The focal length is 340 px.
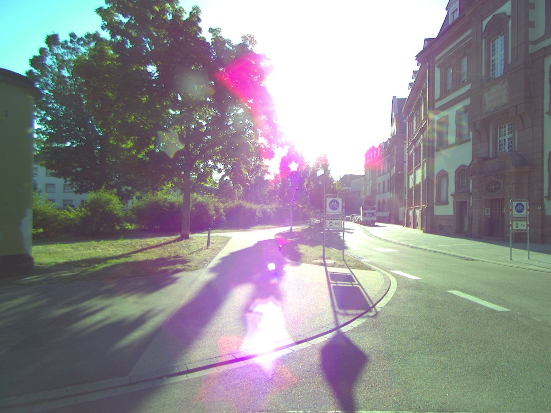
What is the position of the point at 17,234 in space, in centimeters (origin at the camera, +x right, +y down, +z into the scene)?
(-559, 58, 761)

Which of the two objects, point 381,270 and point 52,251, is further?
point 52,251

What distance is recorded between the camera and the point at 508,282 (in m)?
7.28

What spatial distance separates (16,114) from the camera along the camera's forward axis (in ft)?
24.9

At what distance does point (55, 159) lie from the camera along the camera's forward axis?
157 feet

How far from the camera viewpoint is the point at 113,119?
15.3 meters

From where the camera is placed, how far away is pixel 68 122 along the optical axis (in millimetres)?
49823

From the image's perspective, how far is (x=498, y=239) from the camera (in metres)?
17.7

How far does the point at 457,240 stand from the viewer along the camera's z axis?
1800cm

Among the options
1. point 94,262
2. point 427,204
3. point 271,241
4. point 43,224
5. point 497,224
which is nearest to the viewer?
point 94,262

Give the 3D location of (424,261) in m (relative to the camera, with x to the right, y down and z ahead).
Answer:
(4.84, 1.71, 10.76)

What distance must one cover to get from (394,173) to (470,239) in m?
43.3

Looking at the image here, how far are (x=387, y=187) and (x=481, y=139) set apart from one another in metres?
51.9

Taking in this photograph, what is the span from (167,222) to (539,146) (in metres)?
22.6

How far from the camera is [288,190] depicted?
25854 millimetres

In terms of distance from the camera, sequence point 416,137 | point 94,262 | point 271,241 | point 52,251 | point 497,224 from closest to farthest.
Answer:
1. point 94,262
2. point 52,251
3. point 271,241
4. point 497,224
5. point 416,137

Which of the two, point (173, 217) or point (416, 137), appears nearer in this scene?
point (173, 217)

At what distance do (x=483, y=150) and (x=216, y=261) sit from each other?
2060cm

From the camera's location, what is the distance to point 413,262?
10628mm

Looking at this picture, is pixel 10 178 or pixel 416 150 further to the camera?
pixel 416 150

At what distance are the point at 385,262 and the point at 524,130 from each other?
14.4 metres

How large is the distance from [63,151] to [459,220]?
5001 cm

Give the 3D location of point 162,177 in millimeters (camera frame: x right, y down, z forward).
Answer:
(-5602, -1407, 17223)
